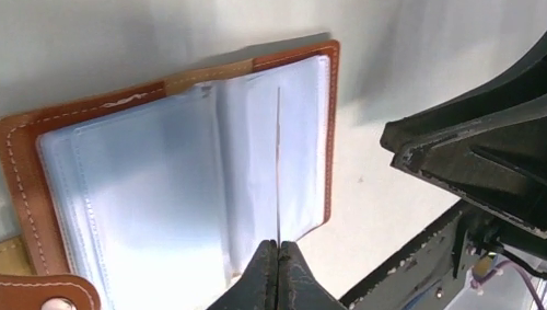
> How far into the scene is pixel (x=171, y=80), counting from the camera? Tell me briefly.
Pixel (x=171, y=80) has a depth from the camera of 7.0 inches.
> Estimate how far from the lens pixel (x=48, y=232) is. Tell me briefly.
Pixel (x=48, y=232) lies at roughly 6.0 inches from the camera.
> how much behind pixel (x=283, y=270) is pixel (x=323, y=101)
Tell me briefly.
Pixel (x=323, y=101) sits deeper in the scene than pixel (x=283, y=270), by 4.9 inches.
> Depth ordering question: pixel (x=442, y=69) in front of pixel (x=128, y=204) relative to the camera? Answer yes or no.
No
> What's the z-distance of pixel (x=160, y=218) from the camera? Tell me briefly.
The camera is separated from pixel (x=160, y=218) by 7.2 inches.
